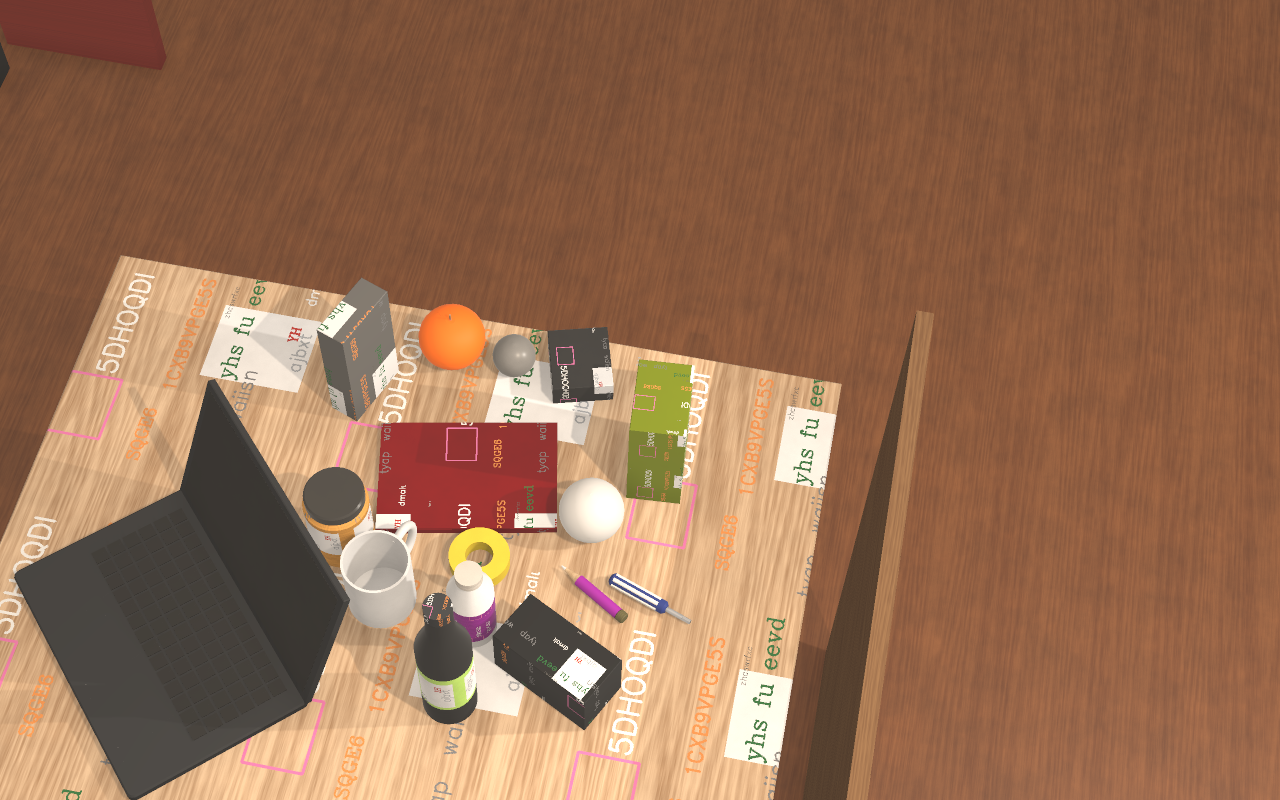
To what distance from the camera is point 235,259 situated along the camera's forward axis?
131.89 inches

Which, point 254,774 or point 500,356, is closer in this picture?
point 254,774

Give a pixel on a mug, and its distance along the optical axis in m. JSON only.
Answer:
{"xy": [380, 576], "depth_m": 2.168}

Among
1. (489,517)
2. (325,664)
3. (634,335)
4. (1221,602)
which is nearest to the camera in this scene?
(325,664)

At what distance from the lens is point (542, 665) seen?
6.696 ft

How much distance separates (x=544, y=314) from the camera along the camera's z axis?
10.852 feet

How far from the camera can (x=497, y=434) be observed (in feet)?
7.426

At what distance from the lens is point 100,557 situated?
85.07 inches

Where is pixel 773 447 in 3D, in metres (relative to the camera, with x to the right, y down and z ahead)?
(0.158, 0.056, 2.277)

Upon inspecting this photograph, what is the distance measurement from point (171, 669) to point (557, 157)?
1620 millimetres

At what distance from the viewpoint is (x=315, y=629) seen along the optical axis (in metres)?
2.012

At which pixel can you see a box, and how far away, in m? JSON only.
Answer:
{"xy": [580, 365], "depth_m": 2.291}

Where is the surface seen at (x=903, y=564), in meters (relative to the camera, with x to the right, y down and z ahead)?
(0.421, 0.263, 3.073)

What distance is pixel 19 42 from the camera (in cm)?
357.9

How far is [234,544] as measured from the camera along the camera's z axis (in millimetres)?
2125

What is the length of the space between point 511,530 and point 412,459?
14.8 centimetres

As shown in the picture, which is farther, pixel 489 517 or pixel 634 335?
pixel 634 335

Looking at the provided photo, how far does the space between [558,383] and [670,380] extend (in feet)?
0.623

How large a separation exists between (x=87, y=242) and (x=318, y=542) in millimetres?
1438
